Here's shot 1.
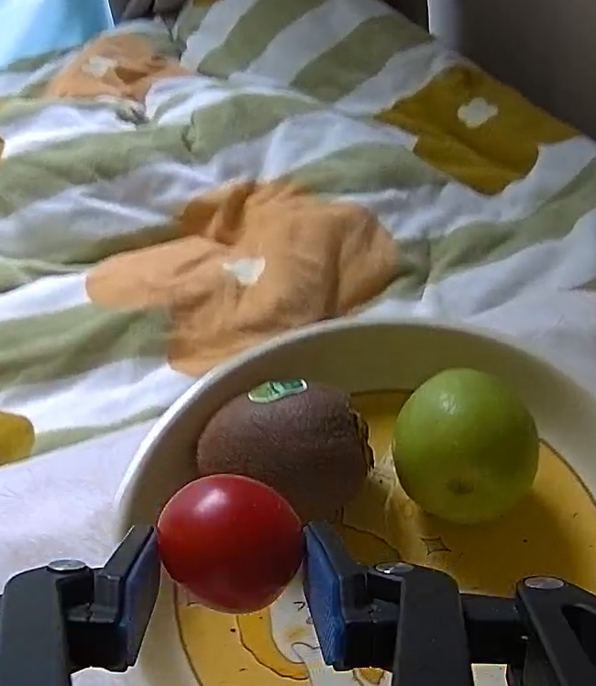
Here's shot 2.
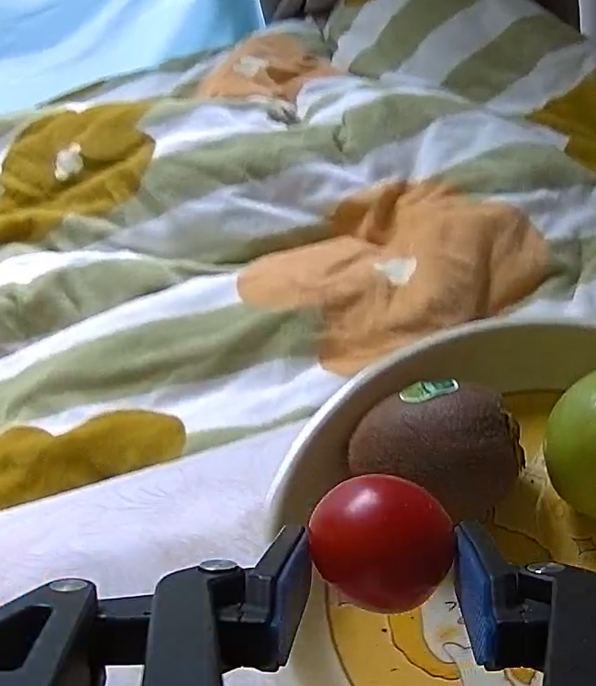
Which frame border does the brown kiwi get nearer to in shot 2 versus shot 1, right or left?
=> Right.
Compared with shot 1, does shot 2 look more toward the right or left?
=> Left.
